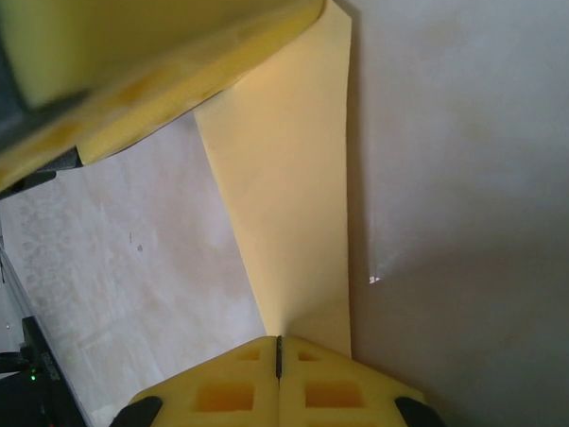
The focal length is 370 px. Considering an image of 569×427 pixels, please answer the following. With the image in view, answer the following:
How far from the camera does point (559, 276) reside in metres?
0.052

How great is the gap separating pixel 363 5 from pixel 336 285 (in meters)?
0.056

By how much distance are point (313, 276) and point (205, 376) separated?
32 millimetres

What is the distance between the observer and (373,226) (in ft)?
0.240

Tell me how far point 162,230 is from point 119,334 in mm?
90

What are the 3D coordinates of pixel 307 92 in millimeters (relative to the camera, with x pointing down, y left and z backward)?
(-26, -5, -80)

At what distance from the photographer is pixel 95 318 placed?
22.3 cm

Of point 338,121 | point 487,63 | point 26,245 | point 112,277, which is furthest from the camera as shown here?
point 26,245

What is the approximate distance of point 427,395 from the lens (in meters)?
0.070

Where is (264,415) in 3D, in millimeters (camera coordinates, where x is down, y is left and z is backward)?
(32, 3, -58)

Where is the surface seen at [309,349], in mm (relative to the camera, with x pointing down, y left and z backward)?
(30, -6, -82)

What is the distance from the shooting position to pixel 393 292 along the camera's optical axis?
72 mm

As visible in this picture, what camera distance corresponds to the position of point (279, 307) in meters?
0.097

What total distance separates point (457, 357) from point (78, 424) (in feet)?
1.086

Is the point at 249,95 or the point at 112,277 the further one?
the point at 112,277

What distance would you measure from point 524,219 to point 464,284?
1.4 cm

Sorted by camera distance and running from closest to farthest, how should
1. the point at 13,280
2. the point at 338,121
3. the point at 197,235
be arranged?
1. the point at 338,121
2. the point at 197,235
3. the point at 13,280

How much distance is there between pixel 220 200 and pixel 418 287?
0.205ft

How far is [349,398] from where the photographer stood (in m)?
0.070

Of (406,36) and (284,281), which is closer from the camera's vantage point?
(406,36)

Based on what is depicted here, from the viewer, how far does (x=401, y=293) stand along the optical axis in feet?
0.232

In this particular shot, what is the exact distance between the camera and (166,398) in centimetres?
6.3

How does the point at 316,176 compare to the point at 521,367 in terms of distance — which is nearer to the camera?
the point at 521,367
